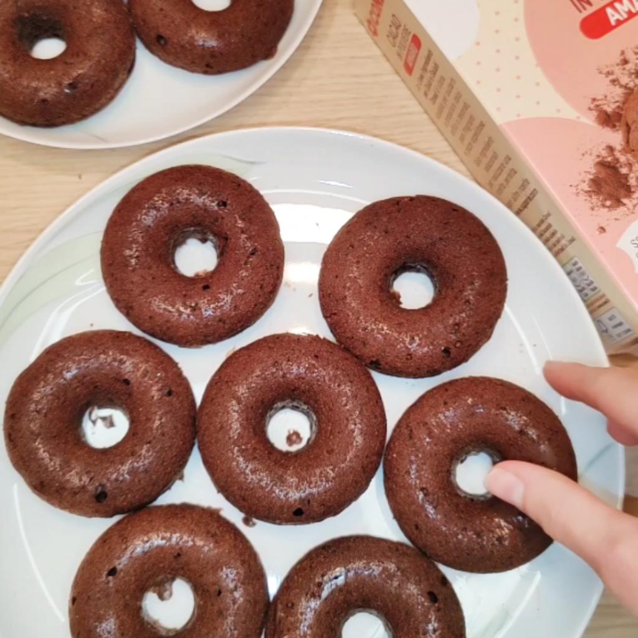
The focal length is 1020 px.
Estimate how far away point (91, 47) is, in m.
0.415
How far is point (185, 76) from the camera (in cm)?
43.5
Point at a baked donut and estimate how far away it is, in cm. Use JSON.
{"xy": [447, 448], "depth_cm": 39.3}
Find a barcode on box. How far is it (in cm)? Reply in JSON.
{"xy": [581, 280], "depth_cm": 39.9}
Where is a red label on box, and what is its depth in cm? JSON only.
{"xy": [412, 54], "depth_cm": 41.3}
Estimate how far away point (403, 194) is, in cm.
42.2
